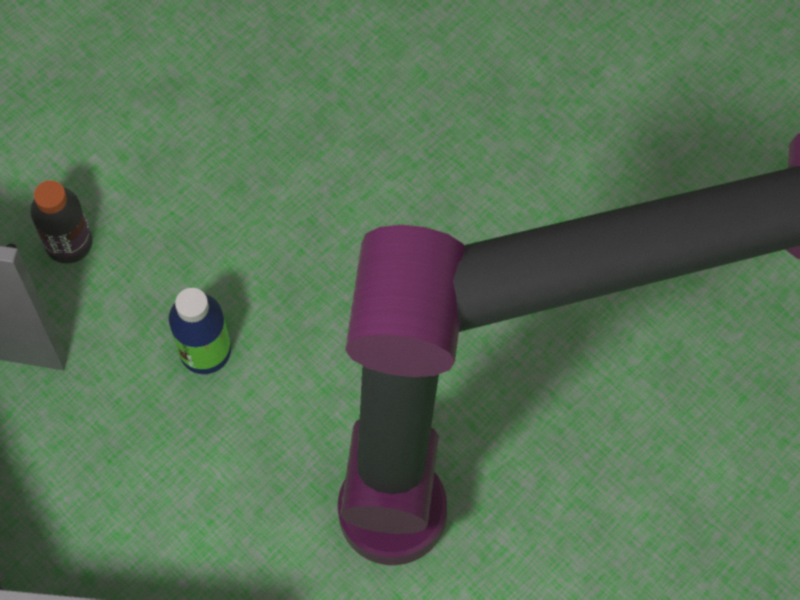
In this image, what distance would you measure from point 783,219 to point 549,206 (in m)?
0.550

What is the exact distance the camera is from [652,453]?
6.511ft

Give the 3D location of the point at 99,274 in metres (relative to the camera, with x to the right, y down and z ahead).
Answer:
(-0.306, -0.026, 2.073)

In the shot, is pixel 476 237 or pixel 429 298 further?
pixel 476 237

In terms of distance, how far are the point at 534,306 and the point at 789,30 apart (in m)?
0.797

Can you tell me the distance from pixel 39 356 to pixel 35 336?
5.5 cm

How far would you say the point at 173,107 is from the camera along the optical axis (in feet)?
7.048

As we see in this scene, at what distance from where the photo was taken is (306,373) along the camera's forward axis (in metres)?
2.025

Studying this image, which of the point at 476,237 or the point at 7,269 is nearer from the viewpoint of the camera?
the point at 7,269

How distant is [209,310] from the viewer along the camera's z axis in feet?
6.371

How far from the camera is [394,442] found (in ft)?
5.509

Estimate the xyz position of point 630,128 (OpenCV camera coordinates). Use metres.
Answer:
(0.241, -0.179, 2.127)

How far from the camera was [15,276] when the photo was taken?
1.819 meters

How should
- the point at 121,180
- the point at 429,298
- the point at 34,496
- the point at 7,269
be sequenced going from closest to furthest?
the point at 429,298 < the point at 7,269 < the point at 34,496 < the point at 121,180

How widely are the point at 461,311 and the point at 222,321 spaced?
537 millimetres

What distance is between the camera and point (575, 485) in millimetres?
1973

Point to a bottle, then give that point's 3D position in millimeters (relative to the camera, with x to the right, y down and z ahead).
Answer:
(199, 332), at (-192, 31, 1943)

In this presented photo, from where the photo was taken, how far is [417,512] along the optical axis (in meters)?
1.817
